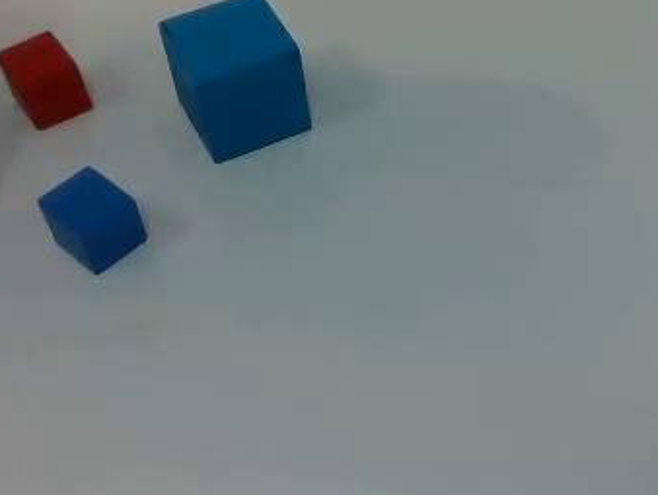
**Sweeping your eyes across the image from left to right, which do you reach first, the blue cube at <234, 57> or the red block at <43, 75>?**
The red block

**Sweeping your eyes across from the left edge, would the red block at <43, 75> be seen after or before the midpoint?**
Before

